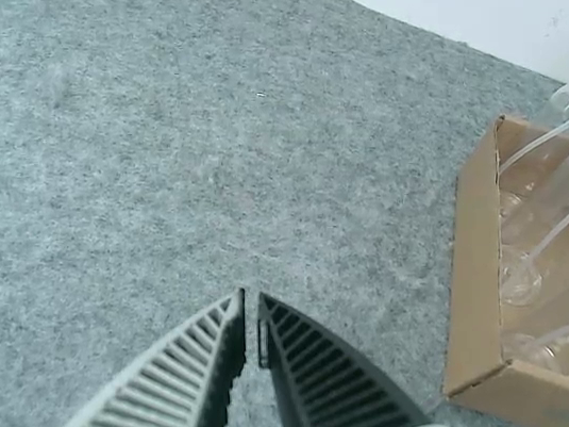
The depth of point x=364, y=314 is 0.343 m.
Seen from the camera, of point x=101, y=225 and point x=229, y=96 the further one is point x=229, y=96.
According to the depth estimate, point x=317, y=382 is 0.102 m from the camera.
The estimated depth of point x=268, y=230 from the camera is 0.356 m.
